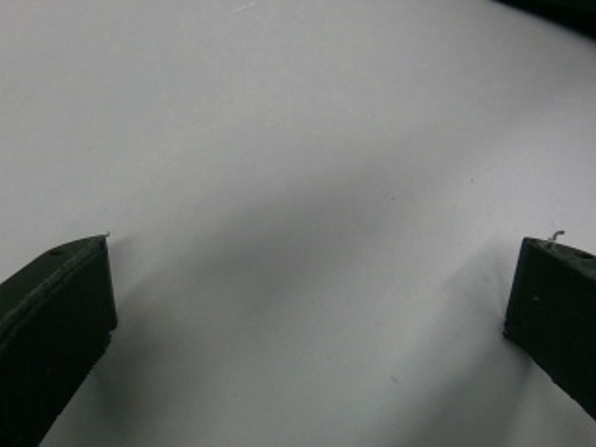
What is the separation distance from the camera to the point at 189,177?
4.58 inches

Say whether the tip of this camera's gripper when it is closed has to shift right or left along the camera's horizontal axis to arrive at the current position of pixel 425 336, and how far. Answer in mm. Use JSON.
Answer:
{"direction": "right", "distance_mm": 28}

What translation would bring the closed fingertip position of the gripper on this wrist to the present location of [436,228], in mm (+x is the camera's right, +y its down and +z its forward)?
(35, -5, 1)

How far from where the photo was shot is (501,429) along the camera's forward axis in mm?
93

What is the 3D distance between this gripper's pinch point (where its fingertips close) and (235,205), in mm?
24

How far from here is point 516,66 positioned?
14.2 centimetres

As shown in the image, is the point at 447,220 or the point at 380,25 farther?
the point at 380,25

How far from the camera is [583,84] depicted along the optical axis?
14.0cm

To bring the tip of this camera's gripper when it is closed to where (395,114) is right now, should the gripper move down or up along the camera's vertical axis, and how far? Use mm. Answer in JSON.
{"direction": "up", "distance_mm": 41}

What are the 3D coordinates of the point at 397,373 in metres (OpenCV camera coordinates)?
(0.023, 0.035, 0.097)

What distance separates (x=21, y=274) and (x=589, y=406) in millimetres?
100

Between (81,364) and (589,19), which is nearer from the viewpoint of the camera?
(81,364)

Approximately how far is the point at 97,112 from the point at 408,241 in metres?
0.103

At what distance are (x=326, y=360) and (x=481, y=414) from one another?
37 millimetres

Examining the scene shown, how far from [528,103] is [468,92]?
19 mm

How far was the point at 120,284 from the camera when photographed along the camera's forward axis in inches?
4.01

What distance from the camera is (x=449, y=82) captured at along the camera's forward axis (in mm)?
137

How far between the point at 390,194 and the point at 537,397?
0.060 metres

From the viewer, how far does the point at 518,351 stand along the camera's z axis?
0.101m

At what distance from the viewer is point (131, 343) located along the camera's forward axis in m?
0.096

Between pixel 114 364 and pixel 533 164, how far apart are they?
0.129m

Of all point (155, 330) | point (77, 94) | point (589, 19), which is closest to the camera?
point (155, 330)

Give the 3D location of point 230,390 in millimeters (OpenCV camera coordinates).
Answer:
(-16, 39, 93)

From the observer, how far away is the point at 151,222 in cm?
10.9

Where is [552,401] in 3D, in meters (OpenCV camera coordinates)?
(0.057, 0.040, 0.095)

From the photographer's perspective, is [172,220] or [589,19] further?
[589,19]

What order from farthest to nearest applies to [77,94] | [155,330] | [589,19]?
[589,19] → [77,94] → [155,330]
